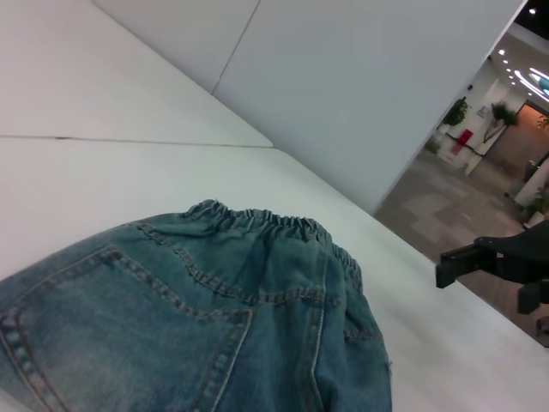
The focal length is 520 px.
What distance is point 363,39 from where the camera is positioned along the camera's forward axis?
2.870 feet

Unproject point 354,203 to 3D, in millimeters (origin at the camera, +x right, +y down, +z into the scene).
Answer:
(144, -8, 873)

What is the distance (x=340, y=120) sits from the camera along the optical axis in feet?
2.979

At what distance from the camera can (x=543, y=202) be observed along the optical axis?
6.987 meters

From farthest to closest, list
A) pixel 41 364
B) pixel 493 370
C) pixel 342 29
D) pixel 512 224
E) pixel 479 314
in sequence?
pixel 512 224 > pixel 342 29 > pixel 479 314 > pixel 493 370 > pixel 41 364

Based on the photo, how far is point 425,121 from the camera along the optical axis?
84.8 centimetres

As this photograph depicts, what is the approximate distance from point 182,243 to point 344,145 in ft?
1.820

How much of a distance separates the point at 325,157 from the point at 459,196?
5.266 m

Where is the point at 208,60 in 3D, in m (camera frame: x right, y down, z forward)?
(-0.116, -0.287, 1.014)

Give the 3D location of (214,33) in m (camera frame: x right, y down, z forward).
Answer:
(-0.103, -0.333, 1.001)

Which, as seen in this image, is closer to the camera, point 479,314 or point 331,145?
point 479,314

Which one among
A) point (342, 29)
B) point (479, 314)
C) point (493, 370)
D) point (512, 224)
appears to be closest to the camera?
point (493, 370)

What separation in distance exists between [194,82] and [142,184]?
0.547 metres

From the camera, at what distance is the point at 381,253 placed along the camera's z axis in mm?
724

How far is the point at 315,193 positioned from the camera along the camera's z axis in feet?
2.655

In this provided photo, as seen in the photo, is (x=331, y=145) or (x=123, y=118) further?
(x=331, y=145)

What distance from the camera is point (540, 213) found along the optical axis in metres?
6.928

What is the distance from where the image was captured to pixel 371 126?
88.5cm

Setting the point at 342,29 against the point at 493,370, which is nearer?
the point at 493,370

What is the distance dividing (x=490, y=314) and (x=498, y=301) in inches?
118.72

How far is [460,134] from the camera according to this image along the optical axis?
6.927 metres

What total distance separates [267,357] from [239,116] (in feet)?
2.370

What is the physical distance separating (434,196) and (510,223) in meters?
1.397
